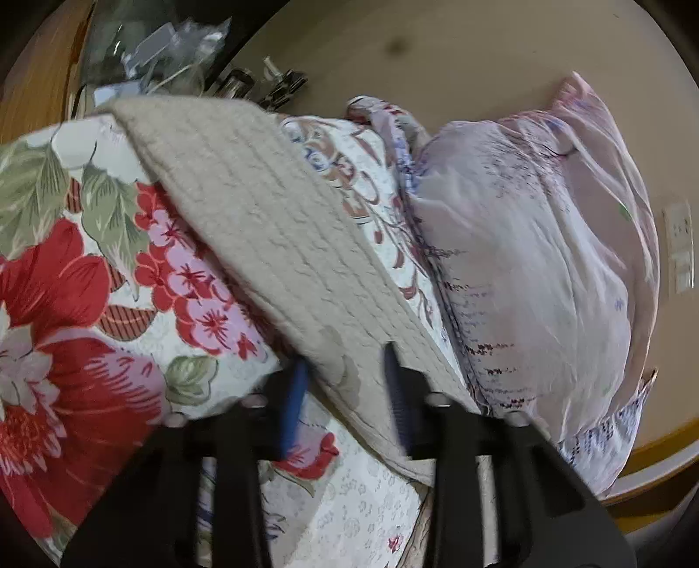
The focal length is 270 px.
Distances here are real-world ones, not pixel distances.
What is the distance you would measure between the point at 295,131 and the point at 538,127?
0.277 m

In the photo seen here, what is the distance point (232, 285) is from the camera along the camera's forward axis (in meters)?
0.107

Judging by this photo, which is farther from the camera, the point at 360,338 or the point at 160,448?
the point at 360,338

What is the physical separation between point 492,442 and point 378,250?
0.518 feet

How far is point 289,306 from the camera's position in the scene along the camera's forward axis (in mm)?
115

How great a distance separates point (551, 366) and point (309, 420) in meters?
0.270

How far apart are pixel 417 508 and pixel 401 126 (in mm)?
397

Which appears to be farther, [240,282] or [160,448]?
[240,282]

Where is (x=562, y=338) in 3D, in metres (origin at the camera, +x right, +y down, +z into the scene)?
(0.225, 0.054, 0.213)

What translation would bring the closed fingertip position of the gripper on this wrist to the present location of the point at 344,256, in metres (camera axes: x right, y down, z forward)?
(-0.002, -0.052, 0.024)

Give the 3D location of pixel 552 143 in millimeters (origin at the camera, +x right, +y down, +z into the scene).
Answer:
(231, -162, 205)

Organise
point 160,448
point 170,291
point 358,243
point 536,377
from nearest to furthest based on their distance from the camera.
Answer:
point 160,448 → point 170,291 → point 358,243 → point 536,377

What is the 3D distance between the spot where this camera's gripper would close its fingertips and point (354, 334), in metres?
0.018

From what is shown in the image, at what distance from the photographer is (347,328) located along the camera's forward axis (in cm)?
14.2

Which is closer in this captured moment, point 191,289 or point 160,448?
point 160,448

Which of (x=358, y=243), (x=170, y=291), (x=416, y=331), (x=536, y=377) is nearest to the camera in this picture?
(x=170, y=291)

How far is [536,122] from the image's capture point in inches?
8.55

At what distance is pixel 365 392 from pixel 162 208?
13.3cm

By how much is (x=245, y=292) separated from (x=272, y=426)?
5.6 cm

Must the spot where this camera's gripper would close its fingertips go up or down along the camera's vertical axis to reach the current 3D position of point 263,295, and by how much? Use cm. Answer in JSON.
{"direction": "up", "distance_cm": 3.1}

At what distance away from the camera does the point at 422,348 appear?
20.1 cm

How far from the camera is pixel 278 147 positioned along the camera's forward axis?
136mm

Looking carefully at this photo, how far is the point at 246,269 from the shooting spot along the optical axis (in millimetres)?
103

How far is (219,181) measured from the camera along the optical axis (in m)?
0.103

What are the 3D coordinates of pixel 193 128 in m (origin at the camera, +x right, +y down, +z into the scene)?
(-0.073, -0.075, 0.095)

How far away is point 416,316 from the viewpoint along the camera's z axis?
206mm

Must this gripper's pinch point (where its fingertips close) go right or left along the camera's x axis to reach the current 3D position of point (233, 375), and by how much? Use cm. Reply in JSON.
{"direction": "left", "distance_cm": 4.5}
